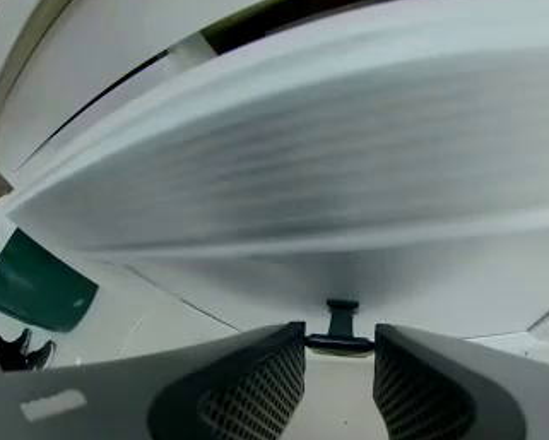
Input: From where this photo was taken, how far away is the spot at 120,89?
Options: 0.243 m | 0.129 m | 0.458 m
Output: 0.243 m
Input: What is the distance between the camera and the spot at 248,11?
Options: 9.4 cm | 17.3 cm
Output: 17.3 cm
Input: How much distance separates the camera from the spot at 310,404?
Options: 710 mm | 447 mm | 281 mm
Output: 447 mm
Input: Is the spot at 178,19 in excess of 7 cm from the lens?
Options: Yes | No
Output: Yes
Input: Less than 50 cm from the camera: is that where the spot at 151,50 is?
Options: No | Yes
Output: Yes
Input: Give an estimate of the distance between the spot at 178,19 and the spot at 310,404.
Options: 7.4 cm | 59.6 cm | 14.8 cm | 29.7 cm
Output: 59.6 cm
